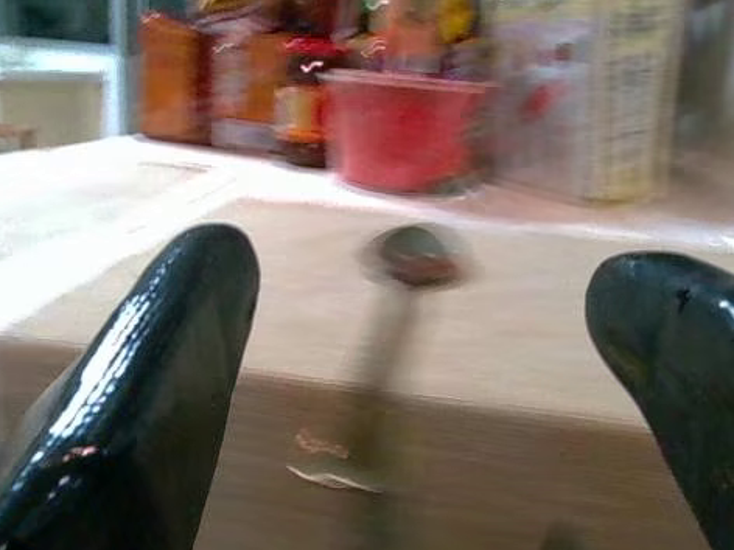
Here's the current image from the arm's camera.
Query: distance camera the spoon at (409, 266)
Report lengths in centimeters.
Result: Approx. 27.6 centimeters.
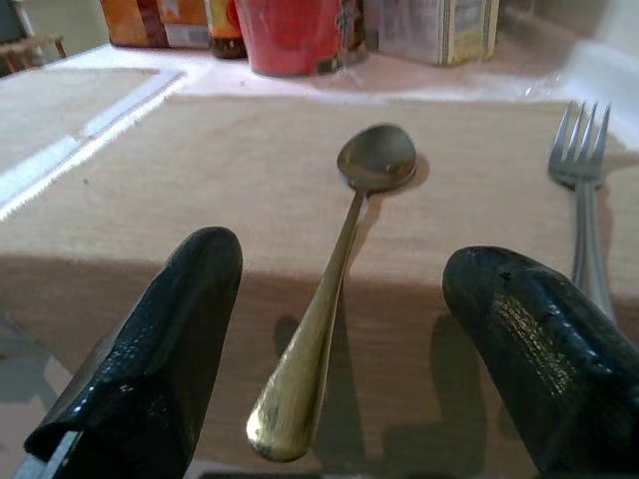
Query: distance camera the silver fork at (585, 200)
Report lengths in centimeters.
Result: Approx. 18.5 centimeters.
